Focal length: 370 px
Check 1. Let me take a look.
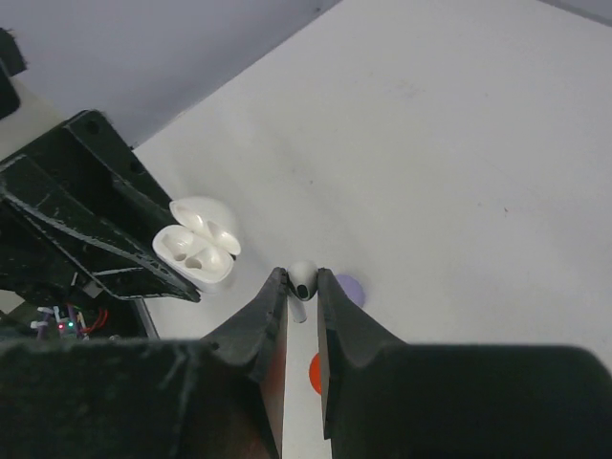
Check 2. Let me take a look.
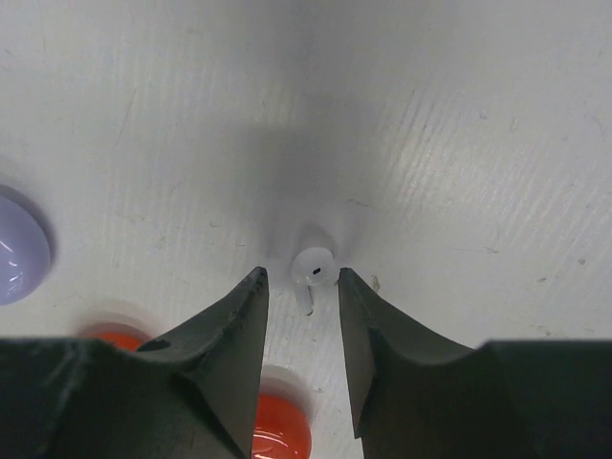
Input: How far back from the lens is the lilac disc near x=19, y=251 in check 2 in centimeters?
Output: about 14.5 centimeters
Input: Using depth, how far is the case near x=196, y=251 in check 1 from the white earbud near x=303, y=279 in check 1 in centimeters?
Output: about 8.1 centimeters
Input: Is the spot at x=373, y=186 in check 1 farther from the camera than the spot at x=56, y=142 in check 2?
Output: yes
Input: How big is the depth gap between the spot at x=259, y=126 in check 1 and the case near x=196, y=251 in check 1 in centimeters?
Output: about 38.1 centimeters
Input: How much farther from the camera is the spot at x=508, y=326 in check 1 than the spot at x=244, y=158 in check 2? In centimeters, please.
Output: 21.1 centimeters
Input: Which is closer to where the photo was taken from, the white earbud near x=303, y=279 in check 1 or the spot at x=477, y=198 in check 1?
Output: the white earbud near x=303, y=279 in check 1
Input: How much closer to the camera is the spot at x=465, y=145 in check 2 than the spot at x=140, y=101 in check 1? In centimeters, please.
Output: 54.2 centimeters
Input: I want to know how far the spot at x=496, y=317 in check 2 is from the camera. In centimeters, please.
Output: about 16.4 centimeters
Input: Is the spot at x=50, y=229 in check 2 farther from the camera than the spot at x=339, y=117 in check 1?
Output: no
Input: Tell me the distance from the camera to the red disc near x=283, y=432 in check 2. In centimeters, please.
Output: about 17.0 centimeters
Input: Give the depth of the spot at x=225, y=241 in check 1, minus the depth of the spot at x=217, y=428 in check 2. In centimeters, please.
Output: 12.6 centimeters
